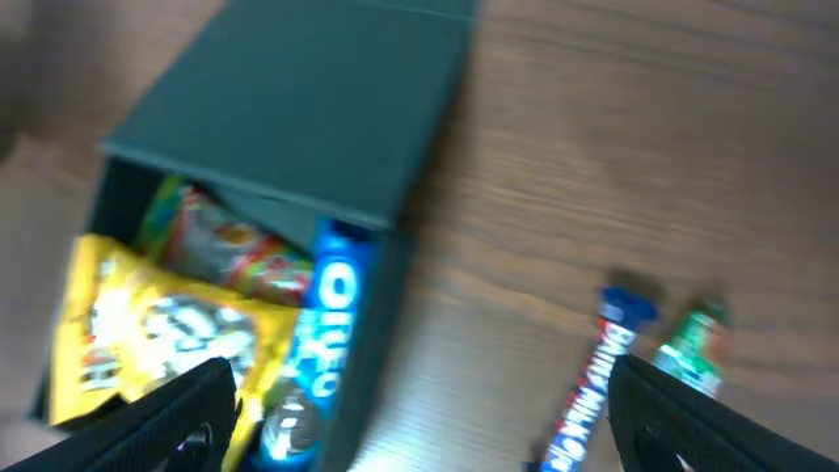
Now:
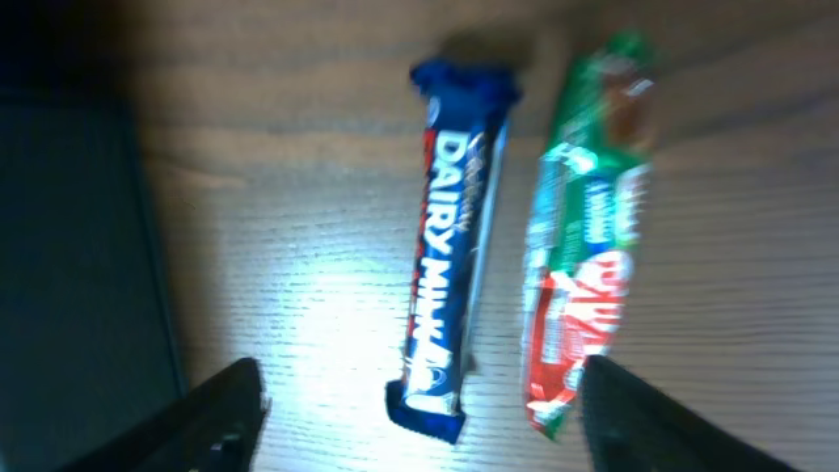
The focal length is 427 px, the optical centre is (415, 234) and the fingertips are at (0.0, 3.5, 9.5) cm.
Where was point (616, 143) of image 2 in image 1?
[707, 359]
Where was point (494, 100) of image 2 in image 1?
[646, 316]
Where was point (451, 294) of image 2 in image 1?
[595, 414]
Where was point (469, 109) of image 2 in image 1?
[633, 317]
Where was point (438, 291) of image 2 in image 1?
[590, 410]
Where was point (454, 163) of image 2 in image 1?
[621, 344]
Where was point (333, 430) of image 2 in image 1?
out of view
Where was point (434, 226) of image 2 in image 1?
[593, 370]
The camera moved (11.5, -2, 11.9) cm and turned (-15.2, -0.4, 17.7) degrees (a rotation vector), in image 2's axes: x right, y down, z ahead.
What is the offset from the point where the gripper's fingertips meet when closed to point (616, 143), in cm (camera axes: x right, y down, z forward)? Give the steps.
Match in image 1: (707, 359)
Lens distortion: small
Without the rotation = (707, 359) rotated by (15.2, 0.4, -17.7) degrees = (714, 151)
Disparity in x = 714 - 616 = 98 px
Pixels from centre = 714 - 415 = 299 px
Depth = (focal length * move right - pixels from centre * move ahead) / disparity = (427 * 11.5 - 299 * 11.9) / 98 = (4910.5 - 3558.1) / 98 = 1352.4 / 98 = 13.8 cm
Right of the camera = (x - centre x) * depth / focal length = (616 - 415) * 13.8 / 427 = 6.5 cm
Down from the camera = (y - centre y) * depth / focal length = (143 - 234) * 13.8 / 427 = -2.9 cm
Offset = (right, down, depth) - fingertips = (6.5, -2.9, 13.8) - (0.0, 3.5, 9.5) = (6.5, -6.4, 4.3) cm
Between the fingers? no
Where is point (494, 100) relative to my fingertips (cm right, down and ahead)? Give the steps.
Match in image 1: (646, 316)
Lens distortion: small
Without the rotation = (646, 316) rotated by (15.2, 0.4, -17.7) degrees = (648, 128)
Disparity in x = 648 - 494 = 154 px
Pixels from centre = 648 - 415 = 233 px
Depth = (focal length * move right - pixels from centre * move ahead) / disparity = (427 * 11.5 - 233 * 11.9) / 154 = (4910.5 - 2772.7) / 154 = 2137.8 / 154 = 13.9 cm
Right of the camera = (x - centre x) * depth / focal length = (494 - 415) * 13.9 / 427 = 2.6 cm
Down from the camera = (y - centre y) * depth / focal length = (100 - 234) * 13.9 / 427 = -4.4 cm
Offset = (right, down, depth) - fingertips = (2.6, -4.4, 13.9) - (0.0, 3.5, 9.5) = (2.6, -7.9, 4.4) cm
Between the fingers? no
